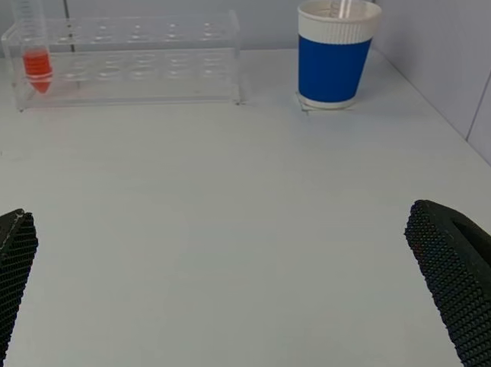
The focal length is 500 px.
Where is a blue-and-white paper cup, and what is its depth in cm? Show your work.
Location: (333, 38)
Endpoints: (339, 18), (339, 108)
Size in the image = 108 - 18 = 90 px
Real size ≈ 8.7 cm
Distance = focal length · real size / size in the image = 500 · 8.7 / 90 = 48.3 cm
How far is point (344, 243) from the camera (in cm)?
33.5
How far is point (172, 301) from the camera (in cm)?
29.8
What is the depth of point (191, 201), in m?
0.38
